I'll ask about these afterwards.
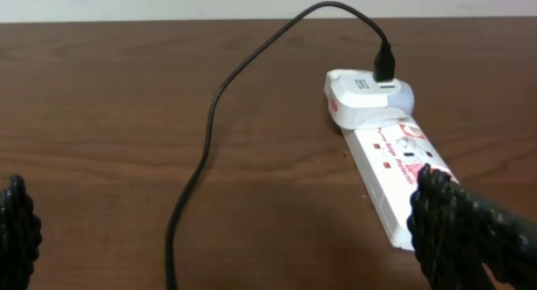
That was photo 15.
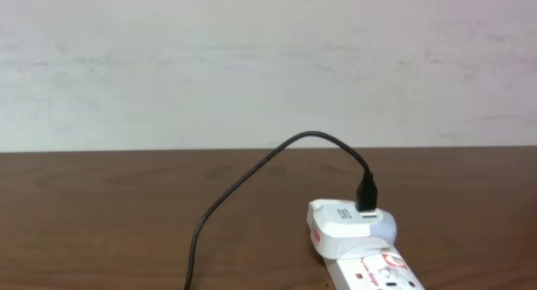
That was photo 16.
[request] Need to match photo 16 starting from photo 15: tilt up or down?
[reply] up
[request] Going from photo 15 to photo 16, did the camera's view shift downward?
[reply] no
